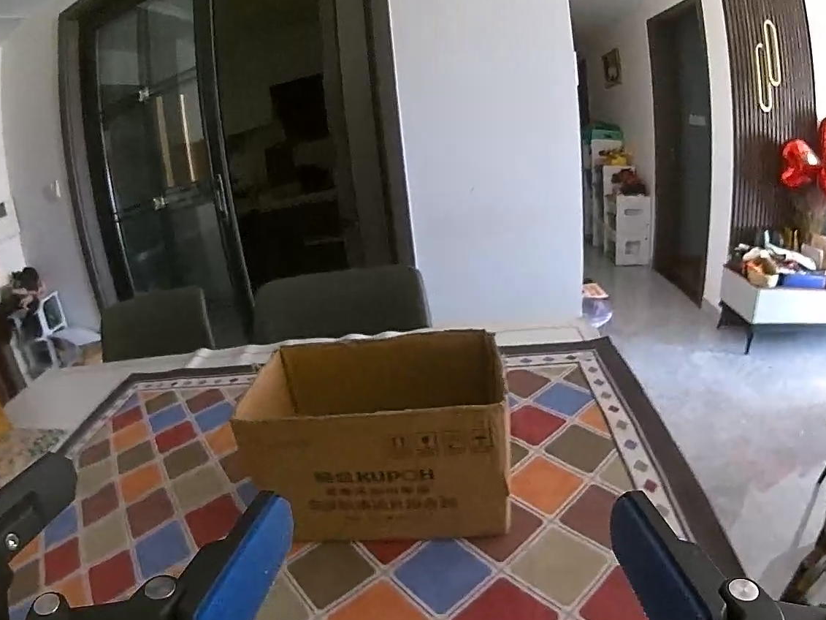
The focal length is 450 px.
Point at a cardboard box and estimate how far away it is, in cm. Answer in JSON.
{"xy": [381, 439], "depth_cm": 34.4}
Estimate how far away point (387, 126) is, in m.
1.32
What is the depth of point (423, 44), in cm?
118.9
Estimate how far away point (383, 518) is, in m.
0.39
